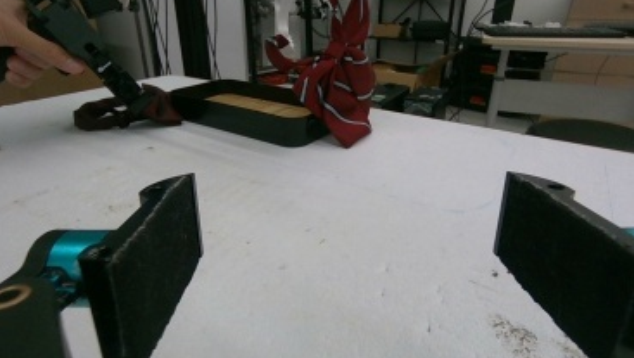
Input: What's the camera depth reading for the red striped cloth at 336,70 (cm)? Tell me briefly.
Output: Close to 36 cm.
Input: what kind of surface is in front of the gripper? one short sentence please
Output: it's a white tabletop with a few smudges and specks on it.
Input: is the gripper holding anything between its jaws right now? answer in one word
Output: no
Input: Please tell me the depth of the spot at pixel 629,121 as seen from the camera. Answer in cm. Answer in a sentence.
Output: It's roughly 159 cm from the lens.
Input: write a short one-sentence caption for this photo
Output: an open gripper faces a dark tray and some bunched-up fabric in a cluttered workspace.
